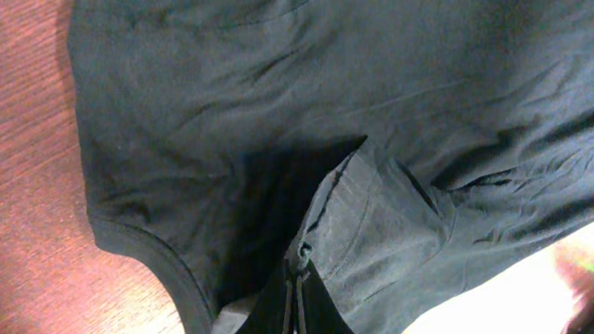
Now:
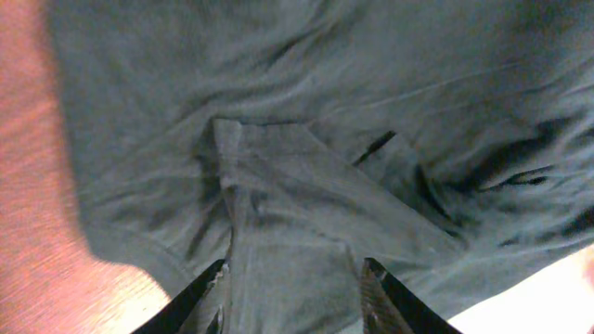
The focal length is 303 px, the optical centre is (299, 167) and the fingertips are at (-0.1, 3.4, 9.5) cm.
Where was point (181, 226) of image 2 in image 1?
[178, 222]
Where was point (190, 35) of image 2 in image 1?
[188, 56]
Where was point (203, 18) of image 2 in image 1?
[199, 41]
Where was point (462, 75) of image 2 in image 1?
[426, 89]
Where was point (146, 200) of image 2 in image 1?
[146, 198]
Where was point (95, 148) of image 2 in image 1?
[103, 151]
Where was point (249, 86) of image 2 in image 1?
[237, 98]
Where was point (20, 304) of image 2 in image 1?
[31, 293]
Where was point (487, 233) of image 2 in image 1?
[462, 229]
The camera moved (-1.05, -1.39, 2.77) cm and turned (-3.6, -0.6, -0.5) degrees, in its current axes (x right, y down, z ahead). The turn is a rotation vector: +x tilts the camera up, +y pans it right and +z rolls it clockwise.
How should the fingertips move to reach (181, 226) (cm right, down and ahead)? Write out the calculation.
In image 1: (178, 222)
Lens distortion: small
Without the rotation = (178, 222) rotated by (3.6, 0.6, 0.5) degrees = (182, 201)
Parallax in y = 201 - 226 = -25 px
Pixels from centre = 201 - 167 = 34 px
Depth = (focal length * move down - pixels from centre * move ahead) / parallax = (303 * (-1.39) - 34 * 2.77) / (-25) = (-421.17 - 94.18) / (-25) = -515.35 / (-25) = 20.6 cm
Right of the camera = (x - centre x) * depth / focal length = (181 - 299) * 20.6 / 303 = -8.0 cm
Down from the camera = (y - centre y) * depth / focal length = (226 - 167) * 20.6 / 303 = 4.0 cm
Offset = (right, down, depth) - fingertips = (-8.0, 4.0, 20.6) - (-0.1, 3.4, 9.5) = (-7.9, 0.6, 11.1) cm
Is that point where the fingertips would close? no
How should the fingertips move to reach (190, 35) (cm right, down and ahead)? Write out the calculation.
In image 1: (188, 56)
Lens distortion: small
Without the rotation = (188, 56) rotated by (3.6, 0.6, 0.5) degrees = (190, 33)
Parallax in y = 33 - 35 = -2 px, too small to triangulate
Depth ≈ 18.0 cm
Right of the camera = (x - centre x) * depth / focal length = (190 - 299) * 18.0 / 303 = -6.5 cm
Down from the camera = (y - centre y) * depth / focal length = (35 - 167) * 18.0 / 303 = -7.8 cm
Offset = (right, down, depth) - fingertips = (-6.5, -7.8, 18.0) - (-0.1, 3.4, 9.5) = (-6.4, -11.2, 8.5) cm
Is that point where the fingertips would close? no
